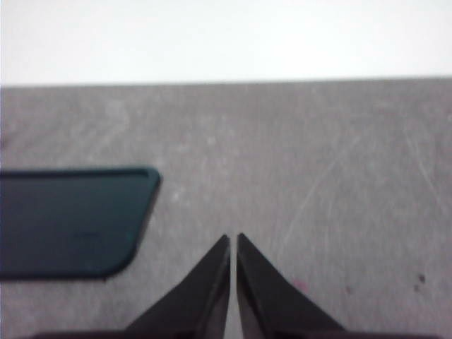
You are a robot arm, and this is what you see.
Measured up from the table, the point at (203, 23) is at 122 mm.
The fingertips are 123 mm off the table.
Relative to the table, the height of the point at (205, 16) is 135 mm.
